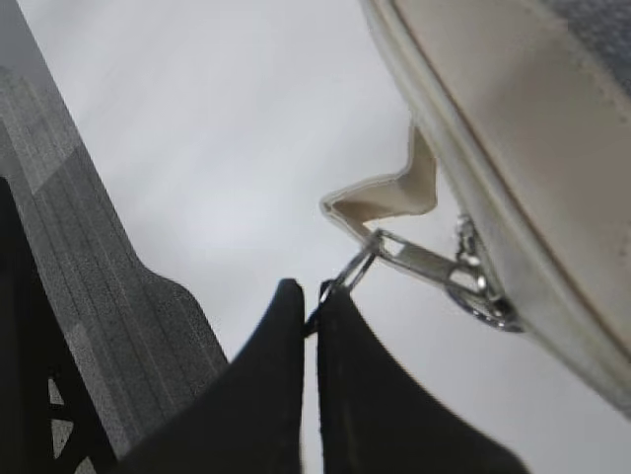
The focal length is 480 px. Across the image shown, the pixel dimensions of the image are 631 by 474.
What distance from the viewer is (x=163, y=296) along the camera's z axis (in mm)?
1112

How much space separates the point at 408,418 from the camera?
66mm

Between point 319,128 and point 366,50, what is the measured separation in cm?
5.2

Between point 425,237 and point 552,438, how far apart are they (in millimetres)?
97

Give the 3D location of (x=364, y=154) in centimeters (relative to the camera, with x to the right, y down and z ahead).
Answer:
(2.5, -3.5, 26.4)

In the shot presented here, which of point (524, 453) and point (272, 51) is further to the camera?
point (272, 51)

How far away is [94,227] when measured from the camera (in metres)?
1.289

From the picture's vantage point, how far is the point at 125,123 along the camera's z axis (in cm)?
37.3

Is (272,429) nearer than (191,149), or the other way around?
(272,429)

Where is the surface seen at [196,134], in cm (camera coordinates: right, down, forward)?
(-8.3, -5.8, 33.2)

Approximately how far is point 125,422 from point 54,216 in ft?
2.119

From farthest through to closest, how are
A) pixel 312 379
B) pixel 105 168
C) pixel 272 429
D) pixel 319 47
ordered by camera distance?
pixel 105 168
pixel 319 47
pixel 312 379
pixel 272 429

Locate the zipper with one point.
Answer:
(434, 265)

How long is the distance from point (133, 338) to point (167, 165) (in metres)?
0.906

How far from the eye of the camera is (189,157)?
33.0cm

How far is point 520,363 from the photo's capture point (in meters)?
0.203

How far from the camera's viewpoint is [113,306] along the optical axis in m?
1.184

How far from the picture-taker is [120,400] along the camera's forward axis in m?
1.094
